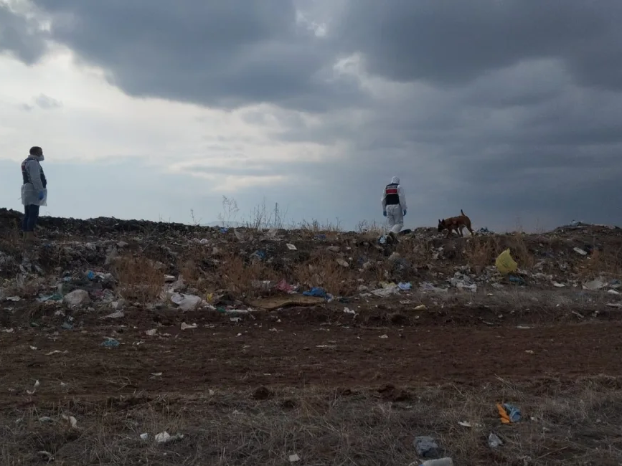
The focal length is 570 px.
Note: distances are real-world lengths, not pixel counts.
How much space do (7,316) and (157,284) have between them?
1.83 metres

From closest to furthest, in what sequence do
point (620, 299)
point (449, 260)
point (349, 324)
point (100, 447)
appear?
1. point (100, 447)
2. point (349, 324)
3. point (620, 299)
4. point (449, 260)

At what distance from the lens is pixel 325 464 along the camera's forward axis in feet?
8.65

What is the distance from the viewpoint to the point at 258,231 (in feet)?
34.9

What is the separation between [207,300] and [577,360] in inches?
162

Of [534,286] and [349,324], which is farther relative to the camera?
[534,286]

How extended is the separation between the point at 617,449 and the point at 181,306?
4846 mm

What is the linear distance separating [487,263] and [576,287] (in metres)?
1.36

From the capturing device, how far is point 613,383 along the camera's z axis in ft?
12.4

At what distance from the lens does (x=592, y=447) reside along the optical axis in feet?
9.41

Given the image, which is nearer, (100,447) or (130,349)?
(100,447)

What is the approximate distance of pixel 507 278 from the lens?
884 cm

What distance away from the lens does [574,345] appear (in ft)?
17.0

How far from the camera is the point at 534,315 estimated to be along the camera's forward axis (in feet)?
22.9

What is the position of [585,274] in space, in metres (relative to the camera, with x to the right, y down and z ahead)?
(4.52, 0.68, 9.45)

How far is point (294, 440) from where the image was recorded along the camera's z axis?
2.80 meters

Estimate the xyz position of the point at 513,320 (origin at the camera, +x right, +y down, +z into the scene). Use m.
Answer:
(2.42, 1.04, 6.84)

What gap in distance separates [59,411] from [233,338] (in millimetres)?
2360

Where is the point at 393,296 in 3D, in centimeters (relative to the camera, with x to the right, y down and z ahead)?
(108, 83, 747)

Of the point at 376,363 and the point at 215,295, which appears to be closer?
the point at 376,363

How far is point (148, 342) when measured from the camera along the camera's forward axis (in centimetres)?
507

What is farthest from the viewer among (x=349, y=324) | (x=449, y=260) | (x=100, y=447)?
(x=449, y=260)

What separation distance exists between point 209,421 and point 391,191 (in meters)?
8.33
